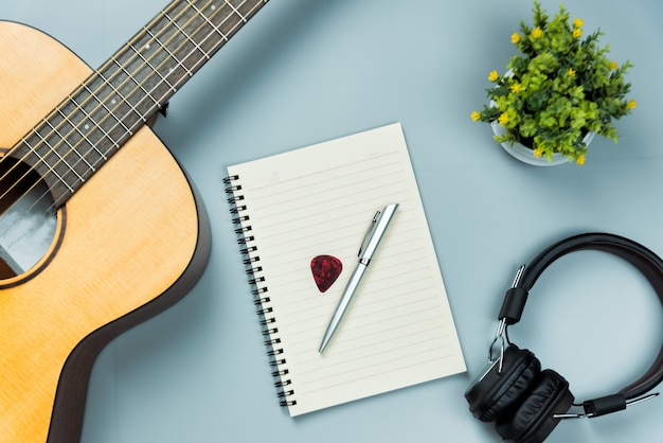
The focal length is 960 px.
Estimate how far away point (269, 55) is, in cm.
81.1
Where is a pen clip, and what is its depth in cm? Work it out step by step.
Pixel: (369, 233)
Endpoints: (358, 255), (379, 211)
Size in pixels = √((379 - 358)² + (255 - 211)²) = 49 px
Real size ≈ 4.1 cm
Distance from the camera = focal length × real size / size in pixels = 960 × 4.1 / 49 = 80.3 cm
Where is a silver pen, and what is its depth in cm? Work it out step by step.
Pixel: (360, 267)
Endpoints: (320, 352), (392, 204)
Size in pixels = √((392 - 320)² + (352 - 204)²) = 165 px
Real size ≈ 13.6 cm
Distance from the camera = focal length × real size / size in pixels = 960 × 13.6 / 165 = 79.1 cm
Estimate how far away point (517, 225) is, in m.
0.807
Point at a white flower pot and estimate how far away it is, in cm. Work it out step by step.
Pixel: (529, 153)
Endpoints: (500, 143), (588, 145)
Size in pixels = √((588 - 500)² + (145 - 143)²) = 88 px
Real size ≈ 7.2 cm
Distance from the camera = focal length × real size / size in pixels = 960 × 7.2 / 88 = 78.5 cm
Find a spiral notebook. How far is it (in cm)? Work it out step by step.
Pixel: (338, 227)
Endpoints: (308, 146), (376, 392)
Size in pixels = √((376 - 308)² + (392 - 146)²) = 255 px
Real size ≈ 21.2 cm
Distance from the camera = focal length × real size / size in pixels = 960 × 21.2 / 255 = 79.8 cm
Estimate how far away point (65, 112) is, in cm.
72.4
